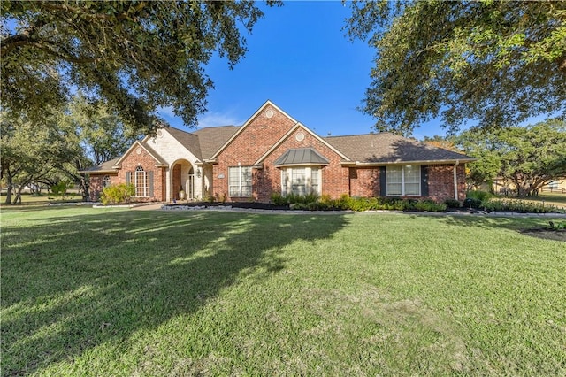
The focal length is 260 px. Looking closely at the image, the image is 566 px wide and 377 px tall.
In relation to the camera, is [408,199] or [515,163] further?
[515,163]

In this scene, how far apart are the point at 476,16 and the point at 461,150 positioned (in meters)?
31.7

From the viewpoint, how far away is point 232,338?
271 cm

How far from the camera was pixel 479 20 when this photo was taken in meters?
5.26

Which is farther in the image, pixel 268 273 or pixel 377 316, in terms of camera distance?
pixel 268 273

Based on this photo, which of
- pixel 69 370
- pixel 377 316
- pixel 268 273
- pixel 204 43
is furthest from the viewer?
pixel 204 43

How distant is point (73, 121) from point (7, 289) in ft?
97.1

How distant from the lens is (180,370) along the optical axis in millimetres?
2277

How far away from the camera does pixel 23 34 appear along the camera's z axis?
5535mm

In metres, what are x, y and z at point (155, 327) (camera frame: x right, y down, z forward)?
(-1.43, 1.55, 2.89)

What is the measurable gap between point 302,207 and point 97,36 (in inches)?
437

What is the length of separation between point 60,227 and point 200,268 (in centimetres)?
785

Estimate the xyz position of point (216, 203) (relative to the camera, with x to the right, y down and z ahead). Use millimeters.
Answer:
(-4603, 1006, 17828)

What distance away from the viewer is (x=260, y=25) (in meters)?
7.21

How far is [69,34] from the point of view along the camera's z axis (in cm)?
598

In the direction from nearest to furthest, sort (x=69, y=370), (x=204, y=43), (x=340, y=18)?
(x=69, y=370), (x=204, y=43), (x=340, y=18)

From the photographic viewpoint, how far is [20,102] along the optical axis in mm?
7656

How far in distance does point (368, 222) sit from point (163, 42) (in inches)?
333

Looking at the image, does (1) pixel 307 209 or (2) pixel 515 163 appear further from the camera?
(2) pixel 515 163

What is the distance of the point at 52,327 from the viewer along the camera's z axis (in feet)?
9.53

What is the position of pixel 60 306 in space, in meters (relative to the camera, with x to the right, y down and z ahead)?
(-2.91, 1.55, 3.39)

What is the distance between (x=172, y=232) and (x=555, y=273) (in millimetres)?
9109

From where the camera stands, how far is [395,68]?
6.80m
